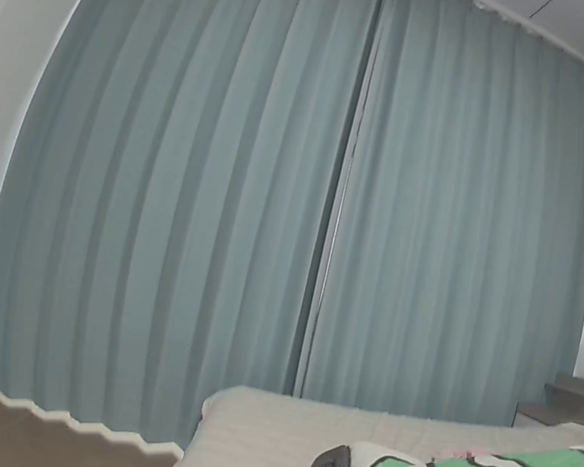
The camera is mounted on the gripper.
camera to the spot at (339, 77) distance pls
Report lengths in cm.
About 182.4 cm from the camera.
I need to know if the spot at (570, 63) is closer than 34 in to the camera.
Nope.
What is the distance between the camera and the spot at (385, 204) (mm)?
About 1761 mm.
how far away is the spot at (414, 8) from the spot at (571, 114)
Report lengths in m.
Somewhere around 1.264 m.
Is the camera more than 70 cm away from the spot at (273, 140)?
Yep.
